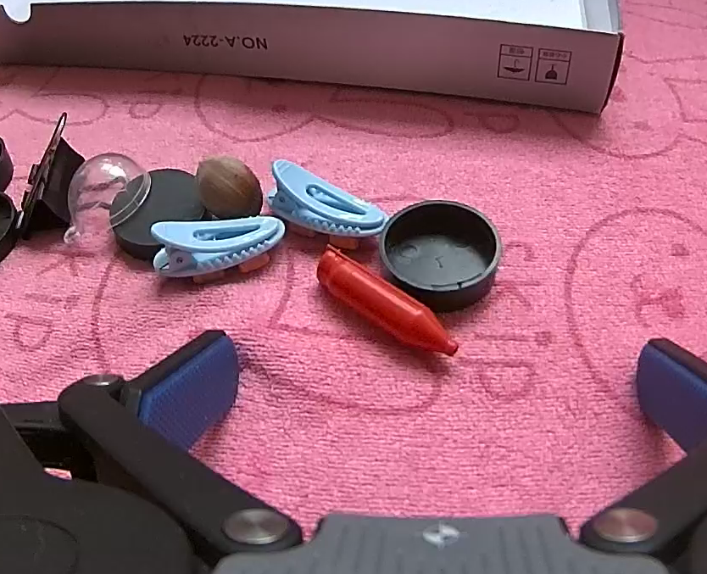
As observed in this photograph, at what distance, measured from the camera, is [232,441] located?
154mm

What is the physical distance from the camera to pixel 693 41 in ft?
0.850

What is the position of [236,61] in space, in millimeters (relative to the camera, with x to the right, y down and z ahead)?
(-50, -91, 245)

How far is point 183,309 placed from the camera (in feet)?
0.588

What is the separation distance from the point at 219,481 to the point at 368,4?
0.271m

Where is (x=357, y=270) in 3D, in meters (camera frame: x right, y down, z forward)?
(0.001, -0.005, 0.171)

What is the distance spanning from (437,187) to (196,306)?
0.086 meters

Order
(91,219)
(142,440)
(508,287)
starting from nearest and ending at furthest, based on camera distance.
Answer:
1. (142,440)
2. (508,287)
3. (91,219)

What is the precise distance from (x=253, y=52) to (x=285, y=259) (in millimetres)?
101

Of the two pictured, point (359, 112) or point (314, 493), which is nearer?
point (314, 493)

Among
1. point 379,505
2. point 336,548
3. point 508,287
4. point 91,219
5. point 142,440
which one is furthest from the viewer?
point 91,219

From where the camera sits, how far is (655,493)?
6.3cm

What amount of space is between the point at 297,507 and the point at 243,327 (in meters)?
0.053

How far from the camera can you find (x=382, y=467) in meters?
0.147

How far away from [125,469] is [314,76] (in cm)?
20.1

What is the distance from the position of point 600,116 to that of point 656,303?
0.297 feet

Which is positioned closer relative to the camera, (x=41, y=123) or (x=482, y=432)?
(x=482, y=432)

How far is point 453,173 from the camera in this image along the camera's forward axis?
0.209 metres

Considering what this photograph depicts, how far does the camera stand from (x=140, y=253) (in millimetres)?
190

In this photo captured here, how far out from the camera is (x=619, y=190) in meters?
0.198

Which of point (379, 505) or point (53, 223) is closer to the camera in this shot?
point (379, 505)

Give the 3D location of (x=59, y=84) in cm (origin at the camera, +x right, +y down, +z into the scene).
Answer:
(-13.9, -8.8, 26.1)

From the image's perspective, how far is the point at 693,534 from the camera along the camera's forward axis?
5.5cm
